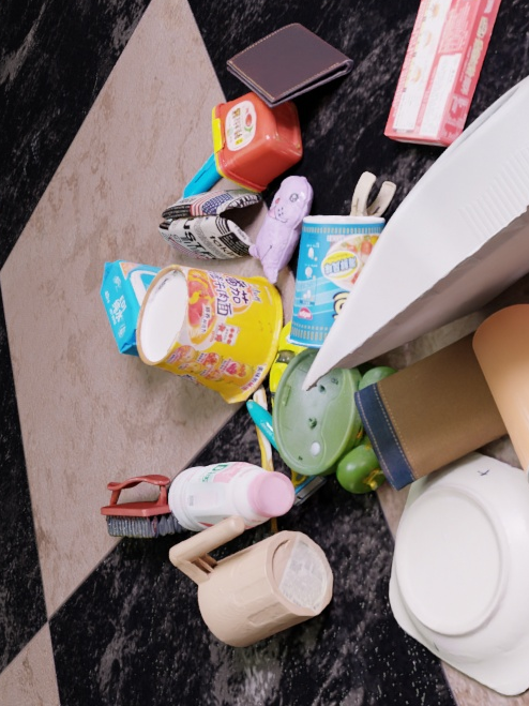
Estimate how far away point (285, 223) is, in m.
0.997
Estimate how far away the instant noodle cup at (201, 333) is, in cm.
103.7
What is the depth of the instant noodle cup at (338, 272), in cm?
85.4
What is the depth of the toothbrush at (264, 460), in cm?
99.4
